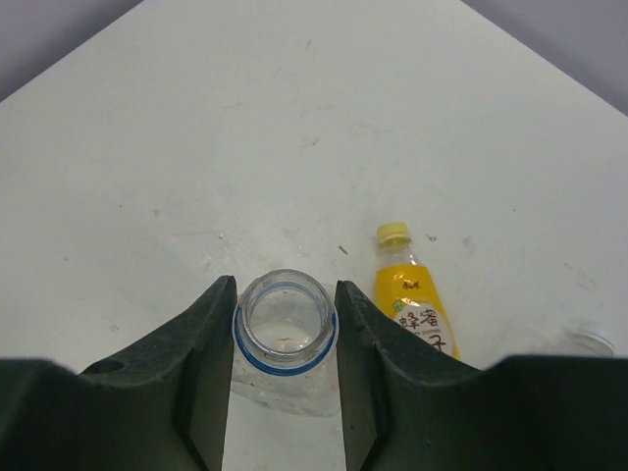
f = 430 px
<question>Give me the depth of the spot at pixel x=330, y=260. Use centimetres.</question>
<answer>around 42.8 cm</answer>
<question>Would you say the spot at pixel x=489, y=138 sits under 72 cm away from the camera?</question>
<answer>yes</answer>
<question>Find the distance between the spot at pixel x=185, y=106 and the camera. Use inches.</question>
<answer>around 18.6 in</answer>
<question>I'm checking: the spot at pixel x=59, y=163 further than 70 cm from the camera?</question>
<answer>no</answer>
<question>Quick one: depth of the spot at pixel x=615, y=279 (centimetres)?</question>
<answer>around 44.3 cm</answer>
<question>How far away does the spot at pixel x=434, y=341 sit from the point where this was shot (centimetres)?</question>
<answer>around 35.2 cm</answer>
